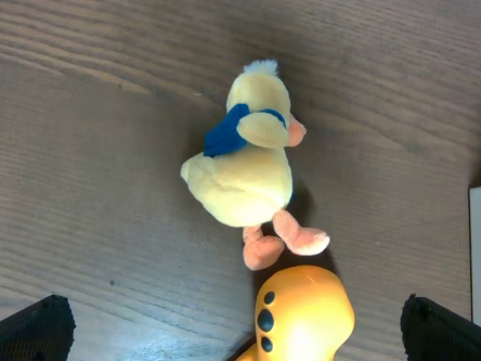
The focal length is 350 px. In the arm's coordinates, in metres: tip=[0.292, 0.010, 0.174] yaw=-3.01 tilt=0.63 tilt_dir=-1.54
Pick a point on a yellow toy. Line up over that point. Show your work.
Yellow toy: at (303, 310)
Where the gripper would land: (214, 275)
Offset right in the picture ~ 0.055 m
Offset up in the picture ~ -0.018 m
Picture right, in the arm's axes = (cos(yaw), sin(yaw)) = (cos(-3.01), sin(-3.01)) = (-0.991, -0.131)
Picture up, in the arm's axes = (-sin(yaw), cos(yaw)) = (0.131, -0.991)
Move = offset right * picture right + offset up * picture up = 0.055 * (-0.991, -0.131) + (-0.018) * (0.131, -0.991) = (-0.057, 0.011) m
Target = tip + move = (0.292, 0.010) + (-0.057, 0.011) = (0.235, 0.021) m
Length of the move = sqrt((-0.057)**2 + 0.011**2) = 0.058 m
Lined up to begin with (within 0.02 m)? 0.058 >= 0.02, so no
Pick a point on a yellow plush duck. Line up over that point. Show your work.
Yellow plush duck: at (236, 176)
Where the gripper would land: (214, 275)
Offset right in the picture ~ 0.012 m
Offset up in the picture ~ 0.065 m
Picture right, in the arm's axes = (cos(yaw), sin(yaw)) = (cos(-3.01), sin(-3.01)) = (-0.991, -0.131)
Picture up, in the arm's axes = (-sin(yaw), cos(yaw)) = (0.131, -0.991)
Move = offset right * picture right + offset up * picture up = 0.012 * (-0.991, -0.131) + 0.065 * (0.131, -0.991) = (-0.003, -0.066) m
Target = tip + move = (0.292, 0.010) + (-0.003, -0.066) = (0.289, -0.056) m
Length of the move = sqrt((-0.003)**2 + (-0.066)**2) = 0.066 m
Lined up to begin with (within 0.02 m)? 0.066 >= 0.02, so no
